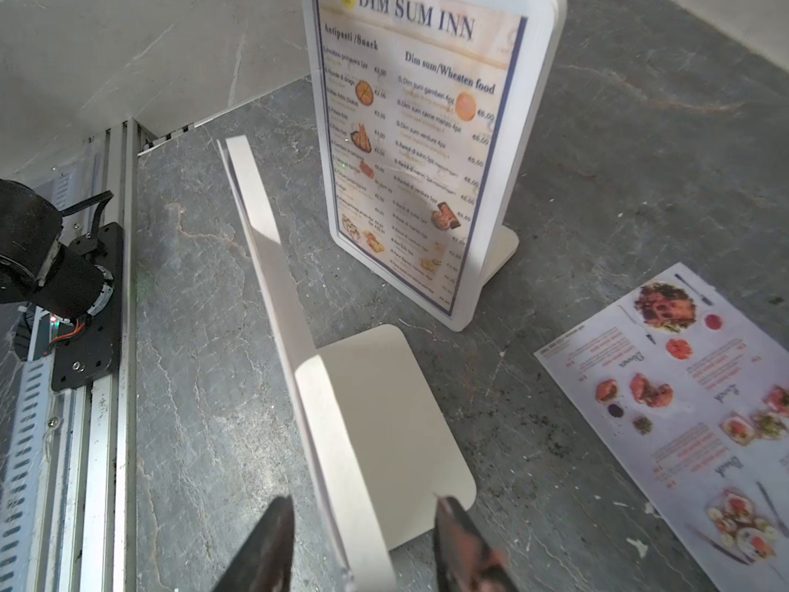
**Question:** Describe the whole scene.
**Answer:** Two white display stands are on a grey stone-like surface, one showing a Dim Sum Inn menu and the other seen nearly edge-on between the dark gripper fingers. A printed sheet with food pictures lies flat on the right. On the left, a black mechanical part is mounted beside metal rails.

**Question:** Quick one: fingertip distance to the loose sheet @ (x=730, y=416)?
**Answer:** about 28.8 cm

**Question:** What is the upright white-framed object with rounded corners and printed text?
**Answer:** A menu in a display stand

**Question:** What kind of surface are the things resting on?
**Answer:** They rest on a dark grey surface with a stone-like look and pale veins.

